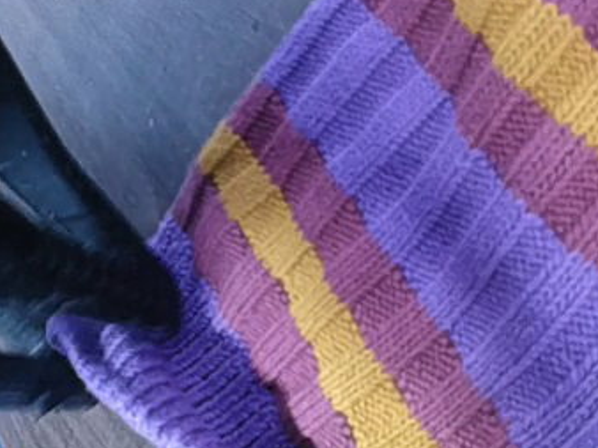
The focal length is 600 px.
[request] Compute the depth of the point at [96, 385] in camera coordinates.
[reply] 0.103 m.
[request] distance from camera to the point at [149, 408]?
[reply] 0.097 m.
[request] How far does the point at [522, 379] lie from the point of view of this shot?
[reply] 0.073 m.
[request] depth of the point at [522, 273]
[reply] 0.074 m.
[request] Estimate depth: the point at [87, 326].
[reply] 0.110 m.
[request] How far from the camera would you say the point at [526, 248] is?
[reply] 0.074 m.
[request] How far away does the point at [73, 367] sit from the point where this was shot?
[reply] 0.108 m.
